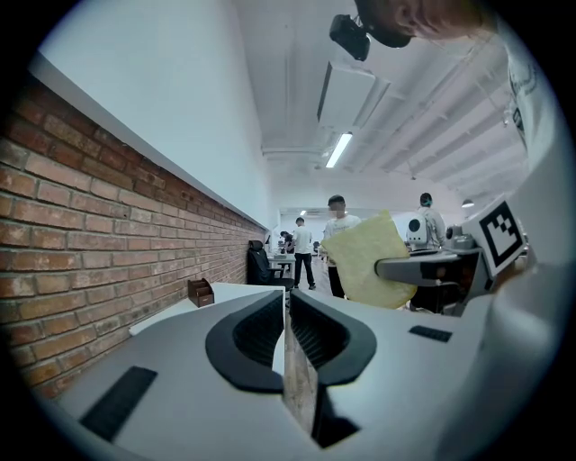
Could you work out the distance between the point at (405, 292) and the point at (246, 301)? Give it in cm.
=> About 20.2 cm
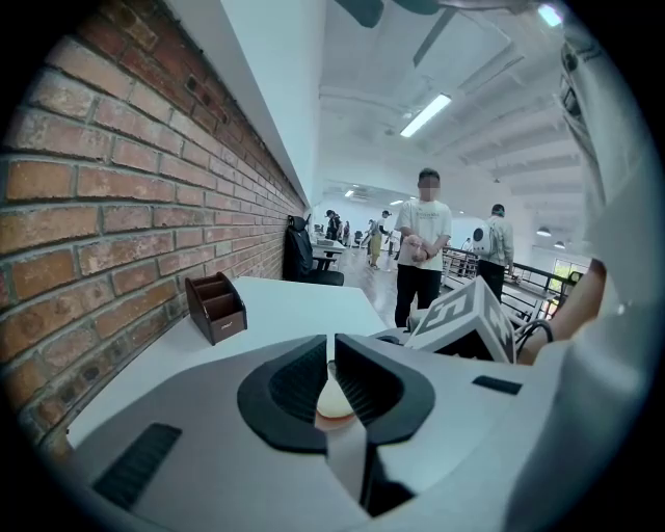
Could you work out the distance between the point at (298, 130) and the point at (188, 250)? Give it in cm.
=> About 104.3 cm
